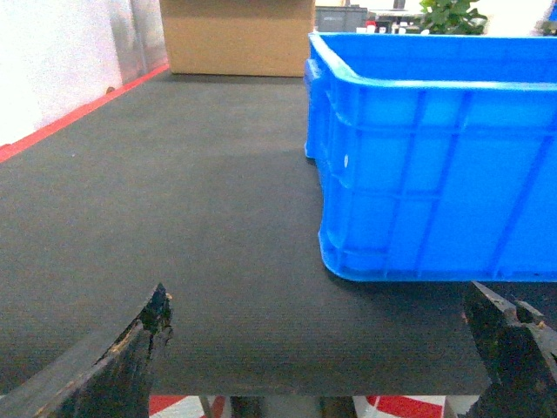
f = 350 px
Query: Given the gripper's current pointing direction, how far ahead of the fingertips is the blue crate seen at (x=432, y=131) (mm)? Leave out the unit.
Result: 147
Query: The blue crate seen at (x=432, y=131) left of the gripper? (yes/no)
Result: No
